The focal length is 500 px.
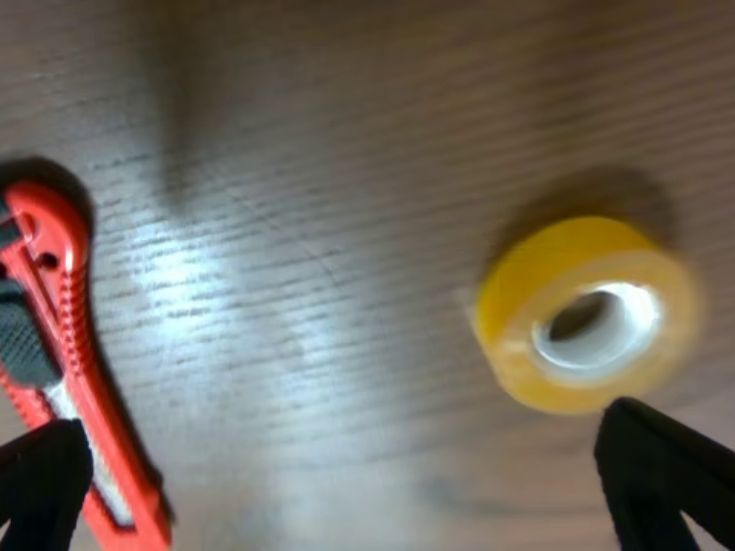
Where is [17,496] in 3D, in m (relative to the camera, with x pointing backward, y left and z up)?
(-0.068, 0.051, -0.033)

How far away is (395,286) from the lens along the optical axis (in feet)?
0.470

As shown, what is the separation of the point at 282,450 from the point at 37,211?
0.363 ft

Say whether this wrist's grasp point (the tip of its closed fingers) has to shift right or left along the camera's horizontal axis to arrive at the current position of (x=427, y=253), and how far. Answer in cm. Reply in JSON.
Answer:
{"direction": "right", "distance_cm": 2.5}

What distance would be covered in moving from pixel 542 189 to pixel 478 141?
0.023 meters

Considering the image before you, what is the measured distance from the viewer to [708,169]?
0.137 metres

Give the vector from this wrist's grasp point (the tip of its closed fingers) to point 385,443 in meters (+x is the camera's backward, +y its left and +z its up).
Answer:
(-0.083, -0.014, -0.025)

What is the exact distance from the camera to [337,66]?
11.0 centimetres

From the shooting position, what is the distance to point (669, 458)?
3.10 inches

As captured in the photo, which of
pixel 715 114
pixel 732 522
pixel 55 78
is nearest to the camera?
pixel 732 522

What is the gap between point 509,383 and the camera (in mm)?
144

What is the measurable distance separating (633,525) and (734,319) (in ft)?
0.362

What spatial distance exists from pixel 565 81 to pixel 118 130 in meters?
0.105

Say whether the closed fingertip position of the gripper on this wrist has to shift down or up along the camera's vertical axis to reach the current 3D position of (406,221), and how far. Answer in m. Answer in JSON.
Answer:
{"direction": "up", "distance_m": 0.049}

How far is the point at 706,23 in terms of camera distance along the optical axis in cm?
11.7

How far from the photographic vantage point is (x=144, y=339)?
5.55 inches

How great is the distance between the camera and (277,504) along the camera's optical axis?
0.621ft

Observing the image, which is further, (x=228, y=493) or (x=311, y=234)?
(x=228, y=493)

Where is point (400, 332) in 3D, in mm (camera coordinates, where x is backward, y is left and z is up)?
(-153, -10, -17)

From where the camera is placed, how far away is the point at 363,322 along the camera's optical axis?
0.149m

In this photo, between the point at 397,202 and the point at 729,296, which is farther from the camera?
the point at 729,296

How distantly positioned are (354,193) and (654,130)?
7.6cm

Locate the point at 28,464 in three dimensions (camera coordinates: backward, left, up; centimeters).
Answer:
(-7.0, 5.1, -2.9)

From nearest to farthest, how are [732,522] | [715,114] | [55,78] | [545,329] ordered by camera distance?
[732,522] < [55,78] < [715,114] < [545,329]

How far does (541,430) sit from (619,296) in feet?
0.225

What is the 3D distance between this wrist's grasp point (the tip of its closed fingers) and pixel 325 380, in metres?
0.064

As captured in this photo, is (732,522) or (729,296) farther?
(729,296)
